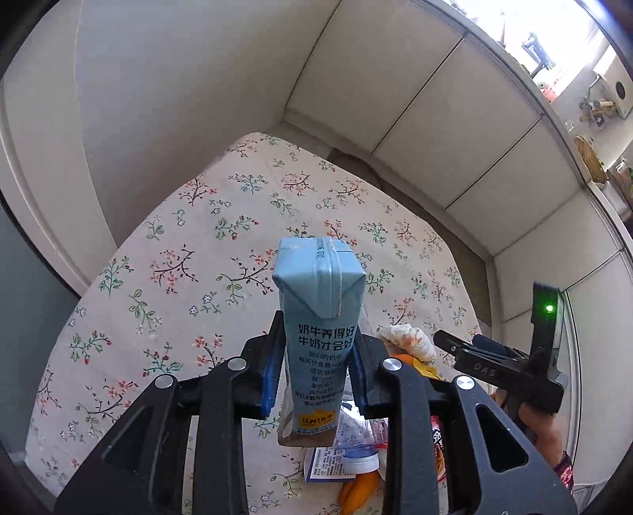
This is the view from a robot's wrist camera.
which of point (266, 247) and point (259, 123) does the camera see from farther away Point (259, 123)
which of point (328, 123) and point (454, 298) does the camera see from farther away Point (328, 123)
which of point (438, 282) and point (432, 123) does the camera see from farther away Point (432, 123)
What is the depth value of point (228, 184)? Approx. 12.2 in
